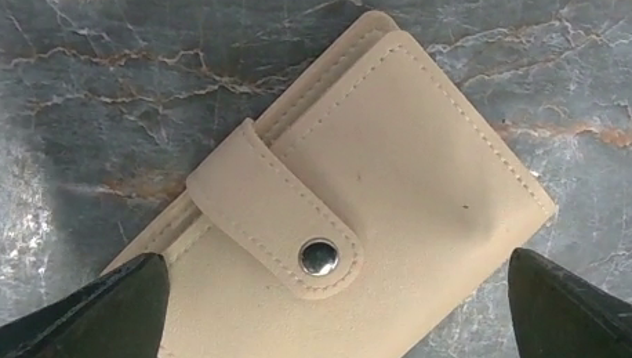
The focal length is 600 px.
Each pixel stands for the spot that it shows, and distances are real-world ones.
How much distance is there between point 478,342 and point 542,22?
0.347ft

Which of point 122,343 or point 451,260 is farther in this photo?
point 451,260

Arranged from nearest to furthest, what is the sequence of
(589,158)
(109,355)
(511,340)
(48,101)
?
(109,355) → (48,101) → (589,158) → (511,340)

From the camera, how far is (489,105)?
167mm

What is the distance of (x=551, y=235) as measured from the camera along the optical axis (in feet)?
0.62

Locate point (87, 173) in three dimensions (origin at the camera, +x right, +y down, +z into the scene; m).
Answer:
(-0.056, -0.001, 0.148)

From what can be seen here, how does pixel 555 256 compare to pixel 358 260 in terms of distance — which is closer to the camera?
pixel 358 260

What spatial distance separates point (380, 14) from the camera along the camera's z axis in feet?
0.48

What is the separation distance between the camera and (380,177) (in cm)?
14.7

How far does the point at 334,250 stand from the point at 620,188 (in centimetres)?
10.5

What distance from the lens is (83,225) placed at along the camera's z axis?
6.02 inches

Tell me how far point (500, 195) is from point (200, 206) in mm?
77

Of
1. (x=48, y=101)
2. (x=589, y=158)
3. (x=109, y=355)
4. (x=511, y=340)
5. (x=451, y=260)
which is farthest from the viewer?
(x=511, y=340)

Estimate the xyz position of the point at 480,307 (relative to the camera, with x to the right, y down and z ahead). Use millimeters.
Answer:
(55, 43, 195)

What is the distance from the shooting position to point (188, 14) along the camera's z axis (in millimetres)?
139

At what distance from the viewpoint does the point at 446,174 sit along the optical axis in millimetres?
150

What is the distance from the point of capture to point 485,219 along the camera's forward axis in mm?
158

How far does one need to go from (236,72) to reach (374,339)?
81 mm

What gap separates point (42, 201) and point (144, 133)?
0.03m

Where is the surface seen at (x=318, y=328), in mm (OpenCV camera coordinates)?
(1, 40, 160)

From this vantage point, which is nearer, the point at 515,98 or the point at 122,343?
the point at 122,343

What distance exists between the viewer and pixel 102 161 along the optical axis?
0.15 meters
